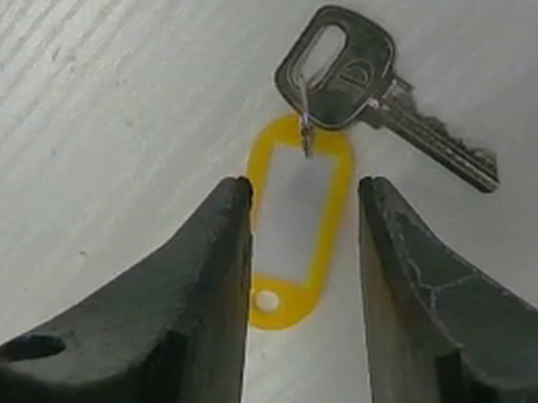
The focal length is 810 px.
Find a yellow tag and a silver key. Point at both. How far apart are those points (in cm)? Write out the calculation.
Yellow tag: at (281, 300), depth ≈ 17.9 cm
Silver key: at (360, 88), depth ≈ 17.2 cm
Difference across the image ≈ 5.0 cm
Depth difference = 17.9 − 17.2 = 0.7 cm
Total distance = √(difference across the image² + depth difference²) = √(5.0² + 0.7²) = 5.0 cm
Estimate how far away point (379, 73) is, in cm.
17.1
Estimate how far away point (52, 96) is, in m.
0.178
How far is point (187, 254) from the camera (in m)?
0.103
